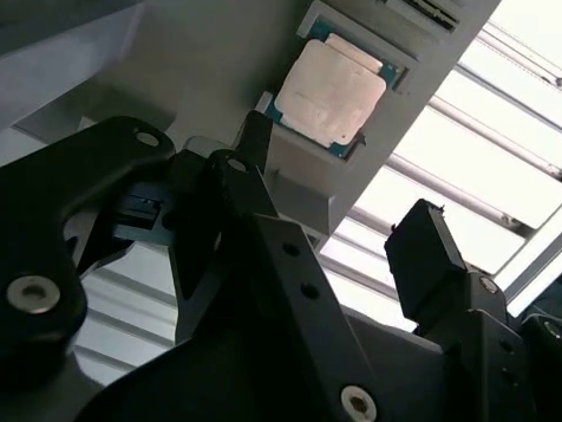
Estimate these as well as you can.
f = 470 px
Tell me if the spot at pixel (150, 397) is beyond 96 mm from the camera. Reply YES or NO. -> NO.
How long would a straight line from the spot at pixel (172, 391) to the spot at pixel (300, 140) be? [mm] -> About 182 mm.
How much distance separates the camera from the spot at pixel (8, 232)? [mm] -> About 69 mm.
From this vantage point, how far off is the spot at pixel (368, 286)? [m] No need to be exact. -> About 0.30 m.
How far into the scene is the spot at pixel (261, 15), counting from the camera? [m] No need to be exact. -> About 0.22 m.
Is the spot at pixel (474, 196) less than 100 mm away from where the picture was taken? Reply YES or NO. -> NO.
